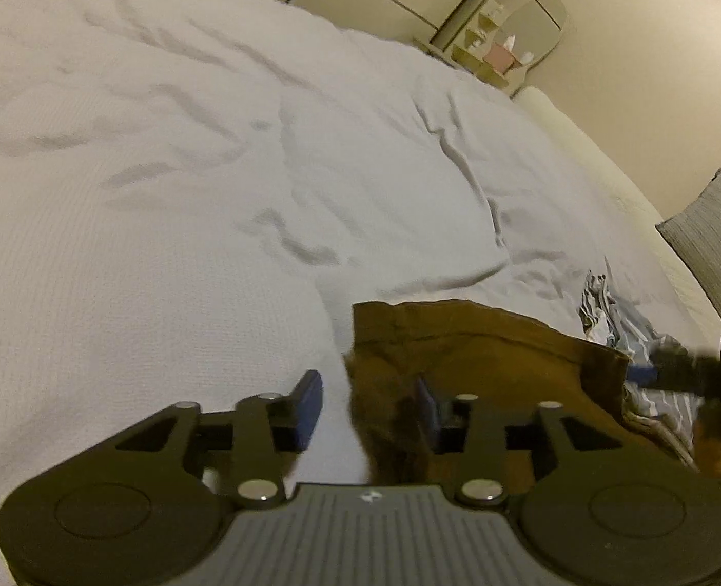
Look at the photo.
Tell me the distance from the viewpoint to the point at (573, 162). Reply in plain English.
Its depth is about 103.5 cm.
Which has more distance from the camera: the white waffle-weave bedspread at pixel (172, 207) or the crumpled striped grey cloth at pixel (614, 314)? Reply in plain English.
The crumpled striped grey cloth, I'd say.
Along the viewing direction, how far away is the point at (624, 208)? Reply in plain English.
104.2 cm from the camera.
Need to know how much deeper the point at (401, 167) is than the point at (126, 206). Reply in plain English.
Close to 25.0 cm.
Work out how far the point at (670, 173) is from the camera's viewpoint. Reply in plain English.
That's 103.6 cm.
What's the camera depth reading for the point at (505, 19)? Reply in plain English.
I'd say 160.3 cm.
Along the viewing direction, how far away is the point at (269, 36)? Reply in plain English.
48.3 cm, roughly.
